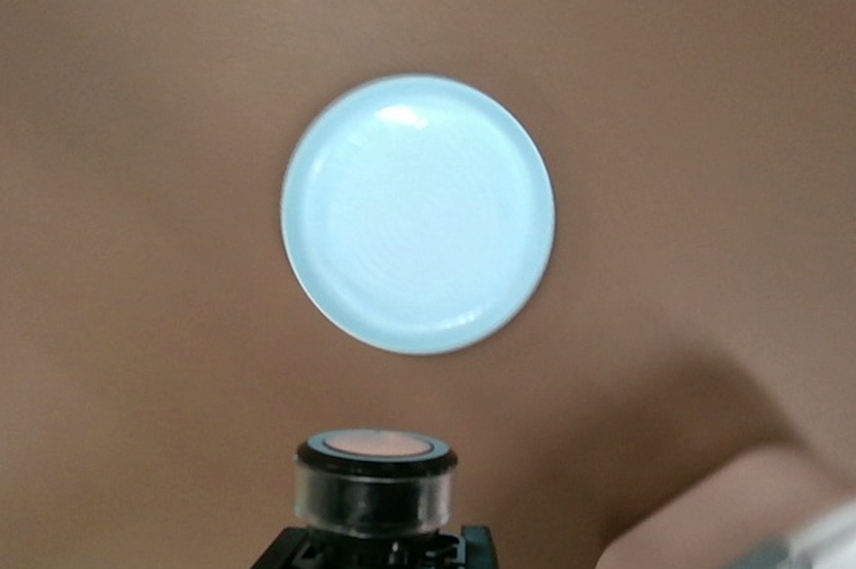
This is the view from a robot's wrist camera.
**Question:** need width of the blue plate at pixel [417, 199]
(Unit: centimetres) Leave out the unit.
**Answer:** 19.0

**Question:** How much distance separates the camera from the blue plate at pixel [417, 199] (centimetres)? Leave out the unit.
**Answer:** 43.2

